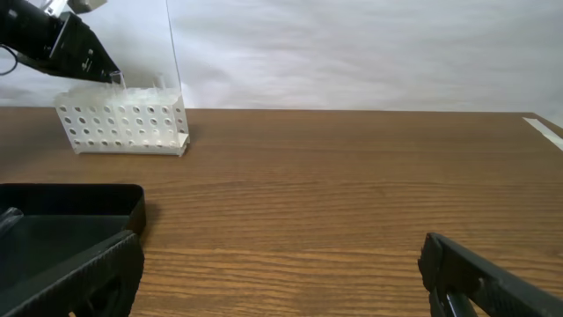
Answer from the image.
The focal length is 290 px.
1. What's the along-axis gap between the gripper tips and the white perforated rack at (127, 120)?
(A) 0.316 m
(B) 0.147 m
(A)
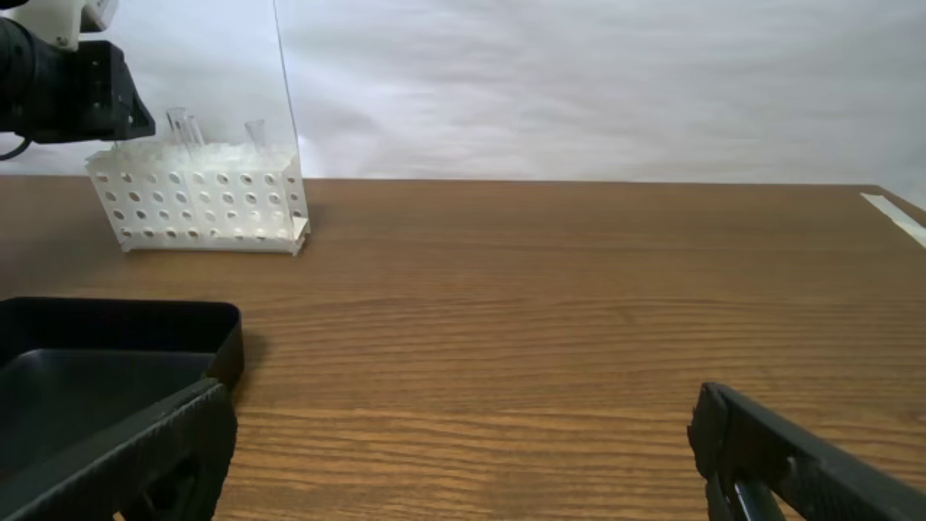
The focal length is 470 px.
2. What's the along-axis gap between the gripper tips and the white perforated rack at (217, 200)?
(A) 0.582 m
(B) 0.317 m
(B)
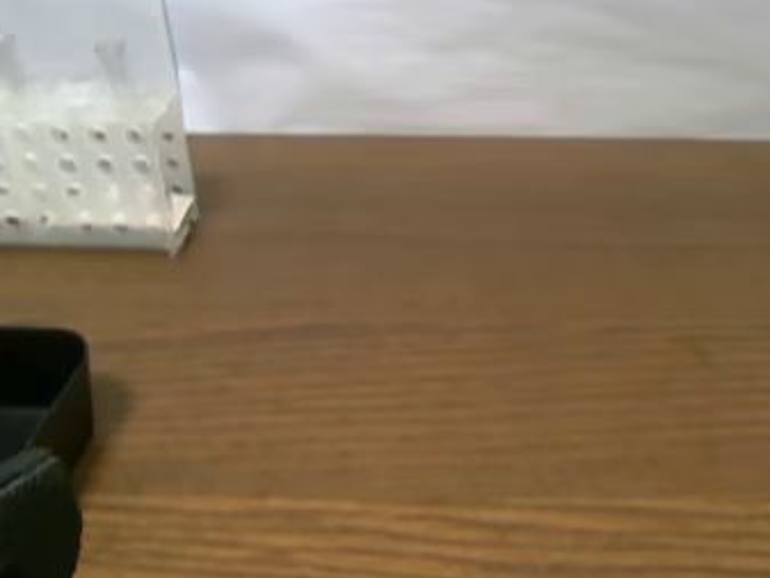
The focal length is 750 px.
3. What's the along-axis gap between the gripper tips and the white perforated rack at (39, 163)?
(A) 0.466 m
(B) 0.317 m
(B)
